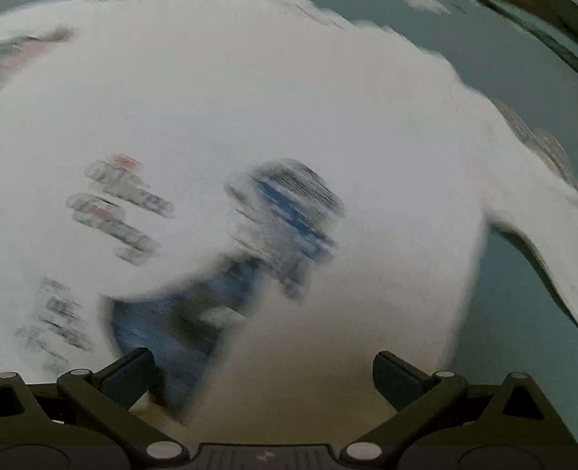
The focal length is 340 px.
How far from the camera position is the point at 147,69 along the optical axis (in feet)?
0.846

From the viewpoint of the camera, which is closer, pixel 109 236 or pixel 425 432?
pixel 425 432

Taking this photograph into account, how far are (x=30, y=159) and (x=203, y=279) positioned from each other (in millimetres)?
175

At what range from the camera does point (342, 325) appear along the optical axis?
0.560 feet

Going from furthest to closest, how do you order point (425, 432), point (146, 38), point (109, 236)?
point (146, 38), point (109, 236), point (425, 432)

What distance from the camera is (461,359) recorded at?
0.555 feet

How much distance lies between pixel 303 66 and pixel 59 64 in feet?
0.824

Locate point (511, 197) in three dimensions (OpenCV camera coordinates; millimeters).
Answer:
(183, -36, 236)

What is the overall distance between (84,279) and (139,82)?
17.7 centimetres

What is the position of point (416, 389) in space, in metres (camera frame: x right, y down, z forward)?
(0.043, 0.050, 0.098)

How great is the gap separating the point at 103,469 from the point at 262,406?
112 millimetres

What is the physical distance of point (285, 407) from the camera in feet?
0.483

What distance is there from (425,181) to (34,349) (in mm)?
272

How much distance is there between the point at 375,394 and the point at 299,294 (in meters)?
0.066

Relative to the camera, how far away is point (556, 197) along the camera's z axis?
0.827 ft

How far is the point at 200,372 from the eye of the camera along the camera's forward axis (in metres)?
0.150

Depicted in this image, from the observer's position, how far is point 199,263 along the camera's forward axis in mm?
177

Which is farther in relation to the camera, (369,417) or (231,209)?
(231,209)

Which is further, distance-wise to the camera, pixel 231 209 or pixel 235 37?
pixel 235 37

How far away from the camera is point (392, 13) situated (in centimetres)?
39.3

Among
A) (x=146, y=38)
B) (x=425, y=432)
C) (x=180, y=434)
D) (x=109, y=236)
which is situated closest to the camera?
(x=425, y=432)

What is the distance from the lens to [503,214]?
225mm

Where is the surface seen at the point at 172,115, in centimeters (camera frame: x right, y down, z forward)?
(-8.4, -9.0, 23.1)
